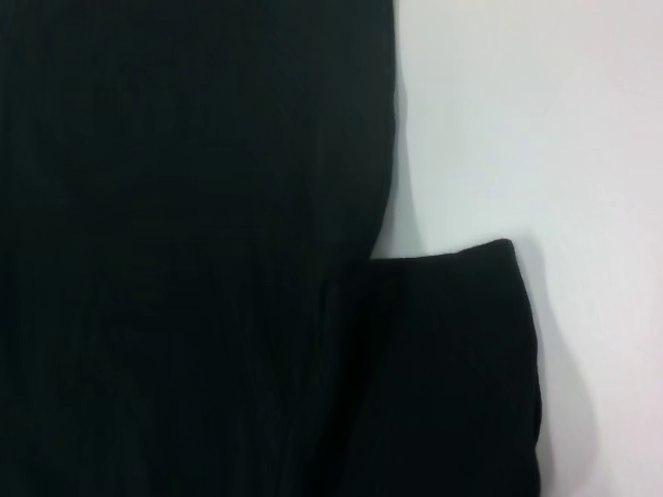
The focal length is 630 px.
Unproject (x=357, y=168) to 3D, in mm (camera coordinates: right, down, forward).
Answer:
(8, -34, 259)

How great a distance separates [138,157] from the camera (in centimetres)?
31.6

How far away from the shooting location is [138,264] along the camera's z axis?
29.2cm

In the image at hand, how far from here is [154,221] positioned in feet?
0.974

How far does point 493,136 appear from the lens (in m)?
0.234

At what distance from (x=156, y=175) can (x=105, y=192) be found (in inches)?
1.29

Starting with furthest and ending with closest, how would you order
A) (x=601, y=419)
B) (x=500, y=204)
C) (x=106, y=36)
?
(x=106, y=36) → (x=500, y=204) → (x=601, y=419)

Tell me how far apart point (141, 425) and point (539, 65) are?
21.1 cm

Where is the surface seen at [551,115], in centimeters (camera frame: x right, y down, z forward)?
(7.7, -4.9, 22.7)

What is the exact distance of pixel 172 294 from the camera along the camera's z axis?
27.7 cm

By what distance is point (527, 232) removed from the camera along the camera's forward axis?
0.715 ft

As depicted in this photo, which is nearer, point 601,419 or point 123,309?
point 601,419

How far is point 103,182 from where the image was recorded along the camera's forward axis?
12.67 inches

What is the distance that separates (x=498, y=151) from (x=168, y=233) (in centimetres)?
15.2

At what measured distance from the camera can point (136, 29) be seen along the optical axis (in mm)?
352

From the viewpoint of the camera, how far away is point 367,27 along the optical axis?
280 millimetres

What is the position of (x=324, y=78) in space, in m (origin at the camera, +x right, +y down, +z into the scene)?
(-0.006, -0.077, 0.281)

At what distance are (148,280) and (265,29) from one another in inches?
5.25

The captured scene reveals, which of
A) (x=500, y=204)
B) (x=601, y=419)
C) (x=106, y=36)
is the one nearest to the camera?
(x=601, y=419)

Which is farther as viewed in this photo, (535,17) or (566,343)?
(535,17)

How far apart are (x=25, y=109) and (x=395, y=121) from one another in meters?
0.241

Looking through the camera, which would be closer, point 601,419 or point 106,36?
point 601,419

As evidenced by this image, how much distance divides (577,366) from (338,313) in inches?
3.26
